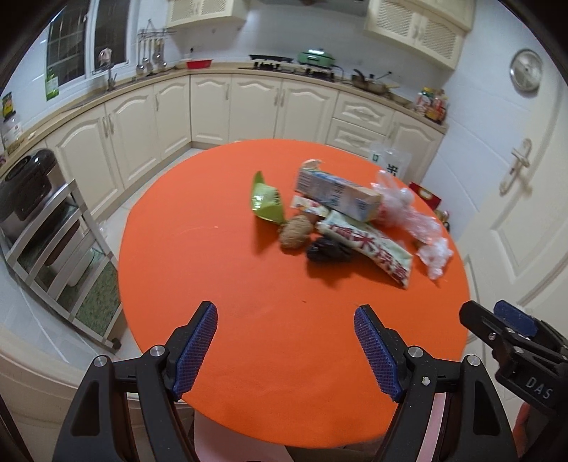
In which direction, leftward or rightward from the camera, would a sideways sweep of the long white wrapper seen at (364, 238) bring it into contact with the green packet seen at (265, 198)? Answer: leftward
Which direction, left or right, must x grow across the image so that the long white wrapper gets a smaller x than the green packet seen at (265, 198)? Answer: left
